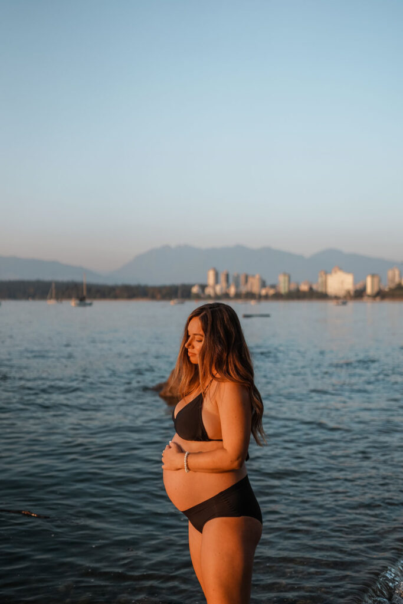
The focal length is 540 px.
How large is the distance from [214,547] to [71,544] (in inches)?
184

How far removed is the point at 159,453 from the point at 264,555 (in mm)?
5185

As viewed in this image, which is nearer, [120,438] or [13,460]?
[13,460]

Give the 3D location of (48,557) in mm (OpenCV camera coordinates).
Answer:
(-1863, 3099, 6559)

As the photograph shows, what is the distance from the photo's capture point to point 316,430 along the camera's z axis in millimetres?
13617

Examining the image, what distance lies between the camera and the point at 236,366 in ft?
10.1

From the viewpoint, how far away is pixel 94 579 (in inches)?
237

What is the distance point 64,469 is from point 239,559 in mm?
7811

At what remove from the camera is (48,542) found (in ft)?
22.8

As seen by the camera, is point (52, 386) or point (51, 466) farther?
point (52, 386)

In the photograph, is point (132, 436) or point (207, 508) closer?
point (207, 508)

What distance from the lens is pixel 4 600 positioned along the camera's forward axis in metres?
5.55

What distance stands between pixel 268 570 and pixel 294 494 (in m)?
2.67

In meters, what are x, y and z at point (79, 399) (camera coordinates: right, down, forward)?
(-4.13, 3.30, 18.27)

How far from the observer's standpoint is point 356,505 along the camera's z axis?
8.34 meters

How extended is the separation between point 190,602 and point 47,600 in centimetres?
148

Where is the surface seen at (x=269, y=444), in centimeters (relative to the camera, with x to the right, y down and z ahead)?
(154, 323, 1223)

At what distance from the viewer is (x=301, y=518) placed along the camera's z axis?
7.79 metres

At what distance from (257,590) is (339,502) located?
314 centimetres

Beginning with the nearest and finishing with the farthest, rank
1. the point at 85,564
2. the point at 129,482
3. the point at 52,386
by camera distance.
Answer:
the point at 85,564, the point at 129,482, the point at 52,386

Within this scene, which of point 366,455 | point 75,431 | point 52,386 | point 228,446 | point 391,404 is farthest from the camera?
point 52,386

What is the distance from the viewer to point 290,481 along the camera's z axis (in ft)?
31.3

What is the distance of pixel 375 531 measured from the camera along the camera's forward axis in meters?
7.33
